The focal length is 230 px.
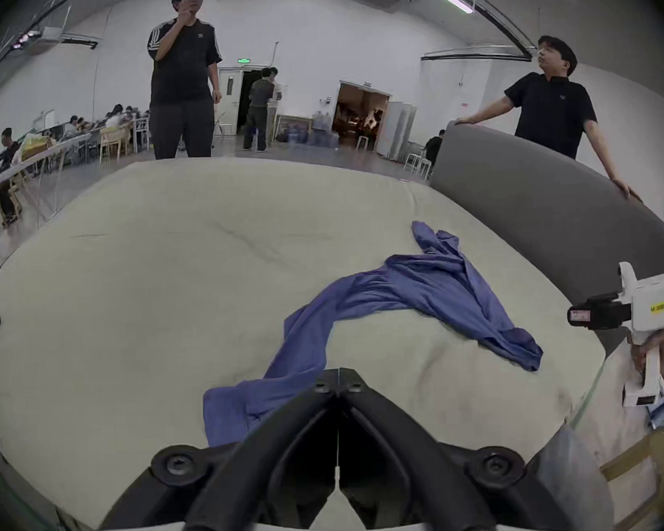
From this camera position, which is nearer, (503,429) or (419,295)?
(503,429)

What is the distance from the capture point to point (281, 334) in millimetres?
313

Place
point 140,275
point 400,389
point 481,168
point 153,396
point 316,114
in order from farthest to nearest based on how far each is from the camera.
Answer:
point 316,114, point 481,168, point 140,275, point 400,389, point 153,396

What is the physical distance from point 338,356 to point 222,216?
0.48 meters

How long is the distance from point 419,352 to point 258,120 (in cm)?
453.0

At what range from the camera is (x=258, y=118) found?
3521 mm

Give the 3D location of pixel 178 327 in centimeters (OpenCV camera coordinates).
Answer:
(-22.4, 8.9, 27.8)

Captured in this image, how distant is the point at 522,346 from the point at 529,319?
0.18 m

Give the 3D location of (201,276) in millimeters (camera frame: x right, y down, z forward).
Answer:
(-235, 18, 371)

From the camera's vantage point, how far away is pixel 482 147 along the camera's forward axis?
0.98 metres

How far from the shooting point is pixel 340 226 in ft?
2.08

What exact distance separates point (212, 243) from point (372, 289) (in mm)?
350

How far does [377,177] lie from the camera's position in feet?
4.25

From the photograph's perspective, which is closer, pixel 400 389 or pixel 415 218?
pixel 400 389

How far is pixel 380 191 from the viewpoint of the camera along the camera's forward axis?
3.391 feet

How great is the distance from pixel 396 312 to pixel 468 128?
1322mm

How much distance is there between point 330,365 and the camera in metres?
0.29

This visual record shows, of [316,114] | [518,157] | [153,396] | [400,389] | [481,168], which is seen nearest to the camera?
[153,396]

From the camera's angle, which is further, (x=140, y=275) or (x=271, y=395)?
(x=140, y=275)

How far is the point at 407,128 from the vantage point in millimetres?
5577

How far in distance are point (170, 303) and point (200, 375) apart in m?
0.14

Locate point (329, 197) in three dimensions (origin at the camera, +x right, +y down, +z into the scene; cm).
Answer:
(-0.8, -25.0, 81.7)

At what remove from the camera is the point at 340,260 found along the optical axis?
19.44 inches
